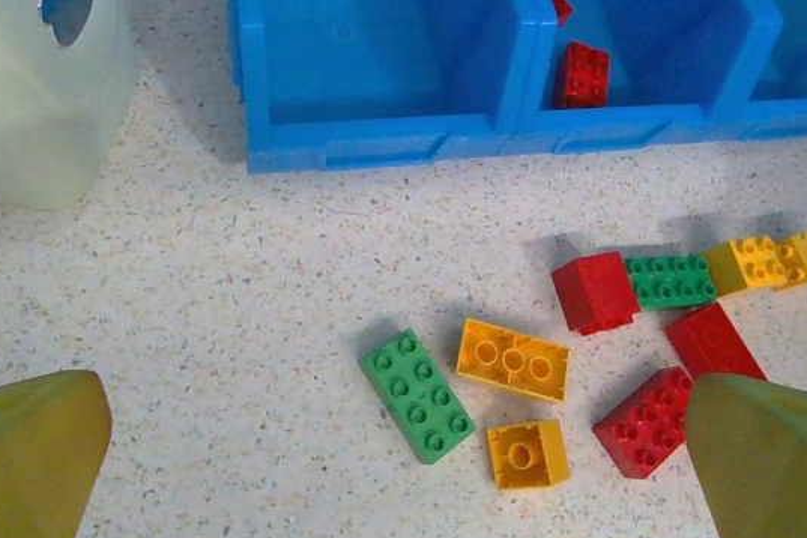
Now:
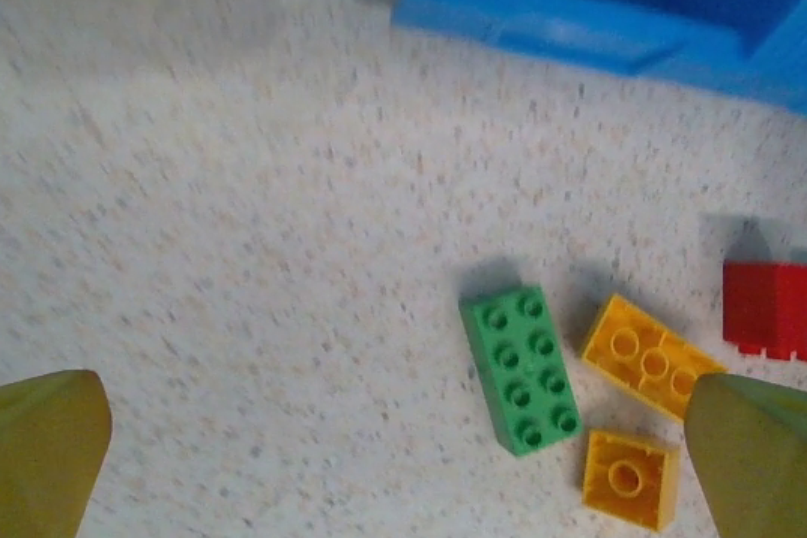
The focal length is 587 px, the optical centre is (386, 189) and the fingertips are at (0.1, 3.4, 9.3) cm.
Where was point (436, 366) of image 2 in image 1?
[354, 416]
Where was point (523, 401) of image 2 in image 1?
[422, 418]
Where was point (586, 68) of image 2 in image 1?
[401, 165]
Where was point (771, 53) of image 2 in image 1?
[507, 120]
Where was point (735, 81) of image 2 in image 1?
[500, 144]
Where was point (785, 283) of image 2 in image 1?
[586, 273]
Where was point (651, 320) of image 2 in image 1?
[503, 330]
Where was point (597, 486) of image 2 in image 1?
[505, 471]
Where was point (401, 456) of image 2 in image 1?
[346, 497]
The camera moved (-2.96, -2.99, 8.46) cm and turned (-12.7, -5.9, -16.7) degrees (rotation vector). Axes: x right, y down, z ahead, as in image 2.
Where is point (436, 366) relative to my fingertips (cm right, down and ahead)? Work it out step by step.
Match in image 1: (354, 416)
Lens distortion: small
With the camera's turn undone = (354, 416) rotated by (12.7, 5.9, 16.7) degrees = (372, 268)
Shift in y = 268 − 366 = -98 px
Pixels from centre = 268 − 189 = 79 px
Depth = (focal length × move down − pixels from centre × move ahead) / shift = (587 × (-2.99) − 79 × 8.46) / (-98) = (-1755.13 − 668.34) / (-98) = -2423.47 / (-98) = 24.7 cm
Right of the camera = (x − centre x) × depth / focal length = (436 − 386) × 24.7 / 587 = 2.1 cm
Down from the camera = (y − centre y) × depth / focal length = (366 − 189) × 24.7 / 587 = 7.4 cm
Offset = (right, down, depth) − fingertips = (2.1, 7.4, 24.7) − (0.1, 3.4, 9.3) = (2.0, 4.0, 15.4) cm
Would closing now pinch that exact spot? no
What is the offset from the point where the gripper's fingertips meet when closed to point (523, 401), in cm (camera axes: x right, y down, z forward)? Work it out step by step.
Match in image 1: (422, 418)
Lens distortion: small
With the camera's turn undone = (422, 418) rotated by (12.7, 5.9, 16.7) degrees = (433, 290)
Shift in y = 290 − 401 = -111 px
Pixels from centre = 290 − 189 = 101 px
Depth = (focal length × move down − pixels from centre × move ahead) / shift = (587 × (-2.99) − 101 × 8.46) / (-111) = (-1755.13 − 854.46) / (-111) = -2609.59 / (-111) = 23.5 cm
Right of the camera = (x − centre x) × depth / focal length = (523 − 386) × 23.5 / 587 = 5.5 cm
Down from the camera = (y − centre y) × depth / focal length = (401 − 189) × 23.5 / 587 = 8.5 cm
Offset = (right, down, depth) − fingertips = (5.5, 8.5, 23.5) − (0.1, 3.4, 9.3) = (5.4, 5.1, 14.2) cm
Would closing now pinch that exact spot? no
